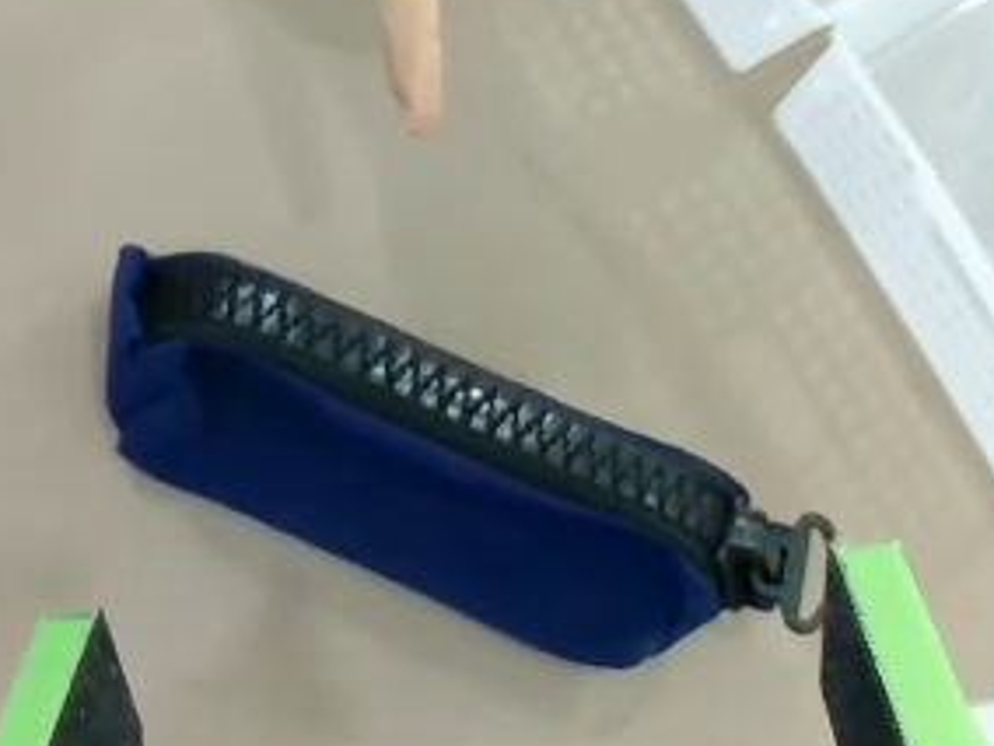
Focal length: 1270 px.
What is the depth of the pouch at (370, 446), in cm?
39.0
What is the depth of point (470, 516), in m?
0.415
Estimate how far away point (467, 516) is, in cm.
41.5
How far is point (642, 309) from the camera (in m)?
0.471
